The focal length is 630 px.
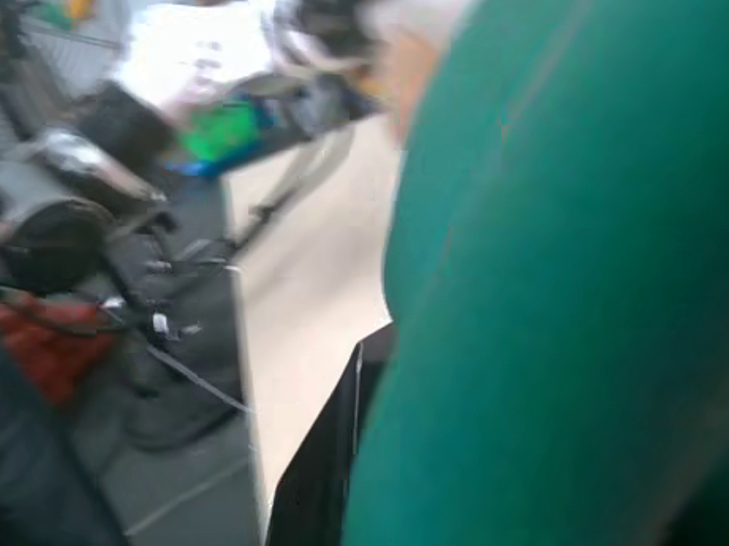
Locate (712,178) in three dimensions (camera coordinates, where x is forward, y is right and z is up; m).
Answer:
(0.045, 0.025, 0.007)

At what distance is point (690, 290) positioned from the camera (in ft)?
0.151

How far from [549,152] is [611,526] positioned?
0.031m

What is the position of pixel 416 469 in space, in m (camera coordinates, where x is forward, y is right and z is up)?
(0.051, 0.004, -0.016)

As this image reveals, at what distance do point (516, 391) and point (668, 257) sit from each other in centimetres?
1.5

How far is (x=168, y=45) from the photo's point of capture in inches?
15.72

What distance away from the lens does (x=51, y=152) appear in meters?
0.394

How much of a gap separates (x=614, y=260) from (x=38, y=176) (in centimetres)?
40.5

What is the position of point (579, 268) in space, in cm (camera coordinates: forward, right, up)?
(4.7, 1.6, 0.0)

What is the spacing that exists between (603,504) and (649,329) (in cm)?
1.4

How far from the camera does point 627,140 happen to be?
0.046 metres

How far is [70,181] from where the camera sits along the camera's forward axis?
0.391 metres

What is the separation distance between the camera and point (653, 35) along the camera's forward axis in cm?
4.7

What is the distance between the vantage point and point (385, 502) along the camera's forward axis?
2.09 inches

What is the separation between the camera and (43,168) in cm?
39.0

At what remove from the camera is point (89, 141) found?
1.298 ft
